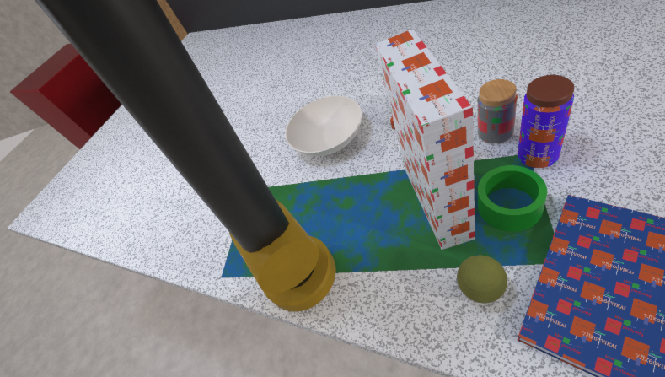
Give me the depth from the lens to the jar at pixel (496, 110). 62.3 cm.
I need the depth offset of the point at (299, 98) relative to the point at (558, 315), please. 51.6 cm.
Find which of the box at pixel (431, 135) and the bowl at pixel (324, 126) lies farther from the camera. The bowl.
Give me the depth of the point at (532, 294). 51.2 cm.
